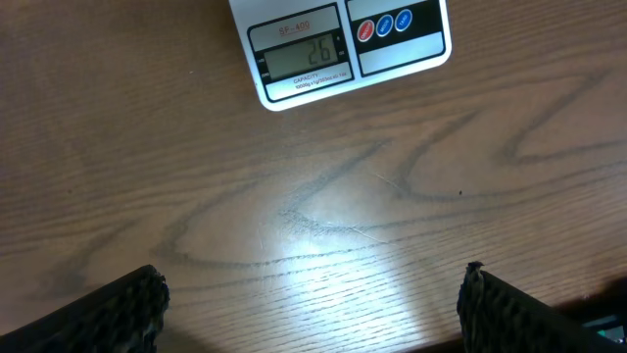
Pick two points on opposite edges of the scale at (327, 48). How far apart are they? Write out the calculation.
Real span: about 15.2 cm
Edges: (246, 55), (449, 55)
Span in pixels = 449 - 246 = 203 px
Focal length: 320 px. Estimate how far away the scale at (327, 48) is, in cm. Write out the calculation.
Distance from the camera = focal length * real span / span in pixels = 320 * 15.2 / 203 = 24.0 cm
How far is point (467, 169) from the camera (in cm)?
27.1
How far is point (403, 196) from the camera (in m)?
0.272
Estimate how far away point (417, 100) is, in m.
0.260
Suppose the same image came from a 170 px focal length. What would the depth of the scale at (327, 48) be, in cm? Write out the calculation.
Distance from the camera = focal length * real span / span in pixels = 170 * 15.2 / 203 = 12.7 cm
